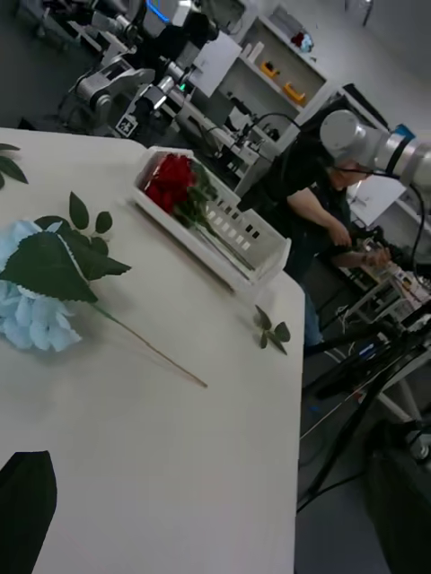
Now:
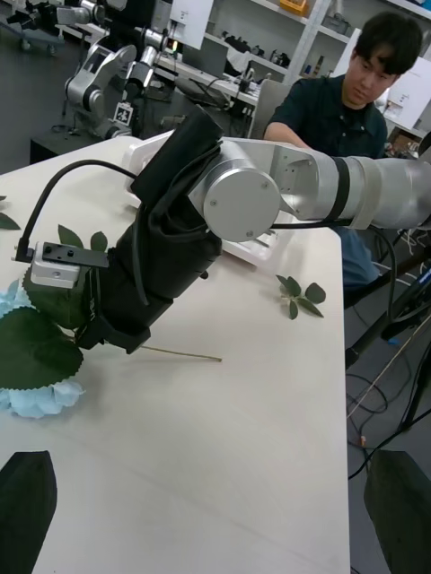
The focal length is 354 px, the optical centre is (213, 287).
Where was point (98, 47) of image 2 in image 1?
[120, 59]
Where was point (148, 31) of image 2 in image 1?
[172, 64]
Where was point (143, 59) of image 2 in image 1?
[160, 85]
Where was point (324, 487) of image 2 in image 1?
[277, 507]
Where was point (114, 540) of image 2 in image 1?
[79, 509]
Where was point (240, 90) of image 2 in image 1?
[235, 143]
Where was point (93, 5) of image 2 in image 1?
[128, 23]
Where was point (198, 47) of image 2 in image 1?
[208, 95]
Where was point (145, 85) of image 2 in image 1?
[156, 108]
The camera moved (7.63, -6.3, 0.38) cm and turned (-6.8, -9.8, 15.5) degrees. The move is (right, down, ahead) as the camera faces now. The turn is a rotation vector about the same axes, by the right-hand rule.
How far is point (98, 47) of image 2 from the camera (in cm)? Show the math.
Match in image 1: (120, 59)
Lens distortion: too large to triangulate
Depth ≈ 192.2 cm
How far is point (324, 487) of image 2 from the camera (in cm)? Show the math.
Match in image 1: (277, 507)
Lens distortion: small
Without the rotation = (277, 507) rotated by (6.8, 9.8, -15.5) degrees = (387, 431)
Parallax in x = 387 − 324 = 63 px
Pixels from centre = 387 − 213 = 174 px
Depth = (focal length × move right − pixels from centre × move ahead) ÷ parallax = (354 × 7.63 − 174 × 0.38) ÷ 63 = (2701.02 − 66.12) ÷ 63 = 2634.9 ÷ 63 = 41.8 cm
